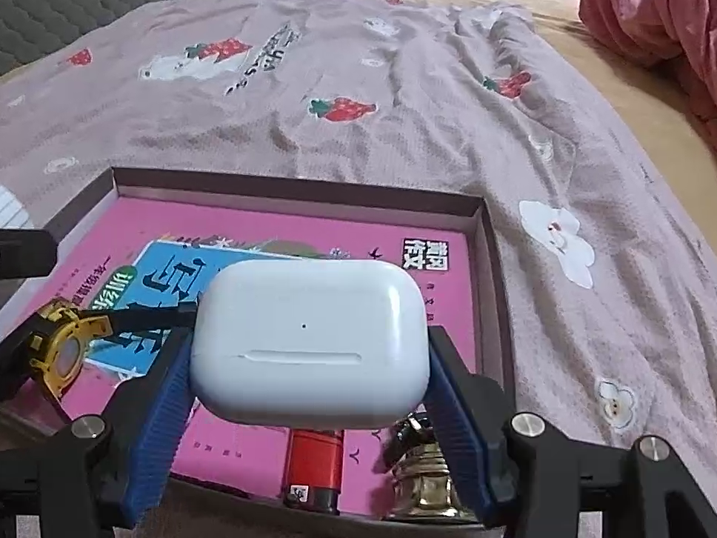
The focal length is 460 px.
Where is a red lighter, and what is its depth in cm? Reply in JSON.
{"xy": [312, 465], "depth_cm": 17.4}
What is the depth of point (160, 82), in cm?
57.0
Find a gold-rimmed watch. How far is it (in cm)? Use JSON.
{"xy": [59, 353], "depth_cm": 20.2}
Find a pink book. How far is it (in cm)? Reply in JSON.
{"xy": [315, 231], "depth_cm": 32.6}
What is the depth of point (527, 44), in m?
0.587
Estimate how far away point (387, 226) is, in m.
0.328
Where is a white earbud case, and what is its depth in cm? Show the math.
Position in the image: (311, 342)
Opposite edges: (192, 342), (428, 347)
Size in pixels = sqrt((428 - 192)^2 + (347 - 342)^2) = 236 px
Physical size ≈ 5.6 cm
Depth = focal length * physical size / size in pixels = 460 * 5.6 / 236 = 10.9 cm
